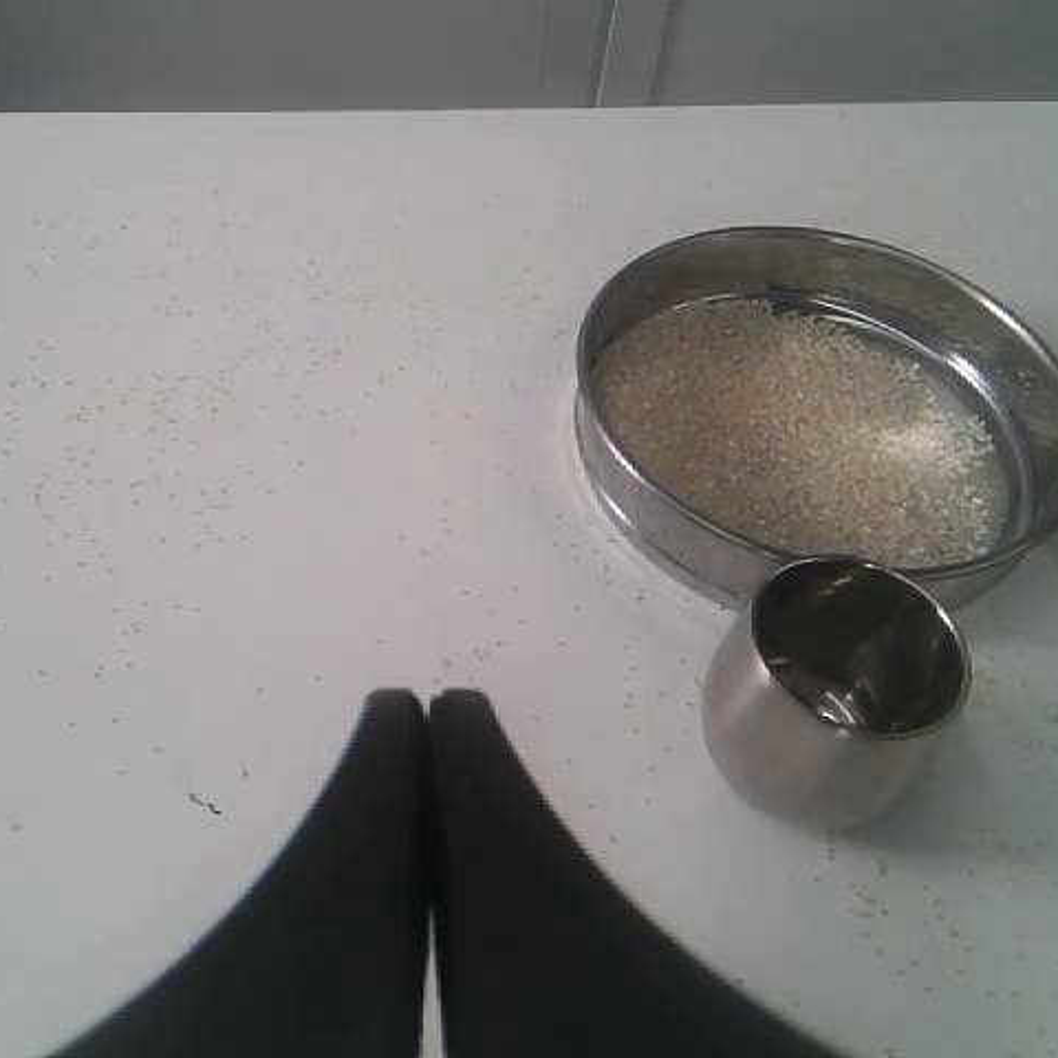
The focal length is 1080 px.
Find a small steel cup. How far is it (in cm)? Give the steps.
Position in the image: (836, 684)
Edges: (752, 800), (907, 580)
Span in the image = √((907 − 752)² + (800 − 580)²) = 269 px
Real span ≈ 8.9 cm
Depth = focal length × real span / span in the image = 1080 × 8.9 / 269 = 35.7 cm
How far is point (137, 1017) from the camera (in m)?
0.06
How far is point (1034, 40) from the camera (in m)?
1.04
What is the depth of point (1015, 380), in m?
0.50
